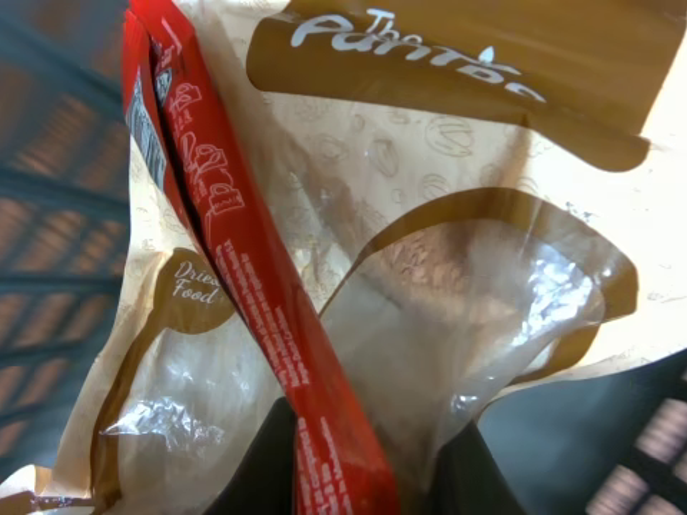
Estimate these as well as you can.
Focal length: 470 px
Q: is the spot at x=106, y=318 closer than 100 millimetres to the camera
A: no
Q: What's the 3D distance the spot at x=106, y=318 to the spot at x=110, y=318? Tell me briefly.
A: It comes to 4 millimetres.
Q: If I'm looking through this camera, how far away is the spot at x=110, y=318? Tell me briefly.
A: About 231 millimetres.
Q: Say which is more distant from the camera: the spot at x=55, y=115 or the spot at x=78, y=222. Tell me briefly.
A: Probably the spot at x=78, y=222.
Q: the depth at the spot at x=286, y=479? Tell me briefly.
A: Close to 62 millimetres.
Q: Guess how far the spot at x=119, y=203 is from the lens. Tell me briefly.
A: Its depth is about 186 millimetres.
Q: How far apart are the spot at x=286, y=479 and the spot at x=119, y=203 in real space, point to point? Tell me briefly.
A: About 157 millimetres apart.
